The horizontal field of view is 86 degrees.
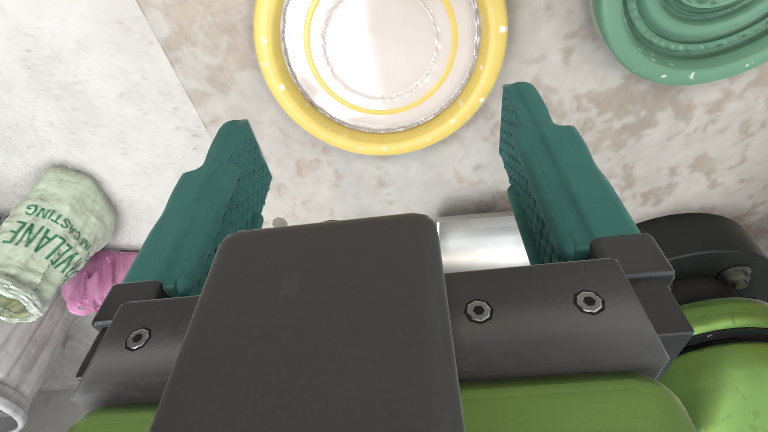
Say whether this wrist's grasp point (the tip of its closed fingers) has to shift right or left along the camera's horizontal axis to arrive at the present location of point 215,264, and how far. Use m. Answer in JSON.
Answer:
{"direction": "left", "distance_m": 0.020}

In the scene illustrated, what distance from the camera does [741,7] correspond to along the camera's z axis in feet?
0.77

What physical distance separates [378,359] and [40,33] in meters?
1.50

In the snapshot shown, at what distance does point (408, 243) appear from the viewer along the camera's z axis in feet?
0.17

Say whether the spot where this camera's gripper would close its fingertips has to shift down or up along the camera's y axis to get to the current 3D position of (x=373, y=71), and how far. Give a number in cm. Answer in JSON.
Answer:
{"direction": "up", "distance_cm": 5.9}

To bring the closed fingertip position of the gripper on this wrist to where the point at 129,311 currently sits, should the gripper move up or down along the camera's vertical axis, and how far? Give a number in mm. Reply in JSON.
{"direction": "down", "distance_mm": 49}

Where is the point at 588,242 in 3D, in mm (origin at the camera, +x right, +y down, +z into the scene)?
(44, 6, 88)

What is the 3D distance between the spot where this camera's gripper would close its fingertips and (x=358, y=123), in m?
0.13

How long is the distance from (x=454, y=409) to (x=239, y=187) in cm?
11.6

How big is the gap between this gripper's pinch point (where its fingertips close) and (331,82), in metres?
0.12

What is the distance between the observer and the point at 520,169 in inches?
5.03

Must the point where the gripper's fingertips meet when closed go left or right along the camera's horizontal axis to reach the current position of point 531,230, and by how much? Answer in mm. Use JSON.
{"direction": "right", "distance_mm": 46}

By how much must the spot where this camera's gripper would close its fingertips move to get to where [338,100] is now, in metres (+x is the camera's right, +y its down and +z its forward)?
(-0.027, -0.045, 0.113)

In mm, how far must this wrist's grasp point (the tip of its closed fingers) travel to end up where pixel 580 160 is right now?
74

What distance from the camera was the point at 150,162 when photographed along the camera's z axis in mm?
1407

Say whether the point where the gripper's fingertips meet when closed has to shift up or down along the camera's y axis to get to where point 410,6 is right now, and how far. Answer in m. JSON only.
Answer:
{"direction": "up", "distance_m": 0.086}

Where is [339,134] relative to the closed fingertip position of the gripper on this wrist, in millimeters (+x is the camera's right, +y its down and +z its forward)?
(-27, -24, 120)

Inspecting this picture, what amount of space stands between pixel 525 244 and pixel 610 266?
50 millimetres

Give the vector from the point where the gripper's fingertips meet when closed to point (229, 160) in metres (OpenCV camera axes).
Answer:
(-0.047, 0.013, -0.023)

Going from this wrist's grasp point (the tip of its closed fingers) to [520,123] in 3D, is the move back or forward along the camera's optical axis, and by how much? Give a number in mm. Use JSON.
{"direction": "back", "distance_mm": 32}
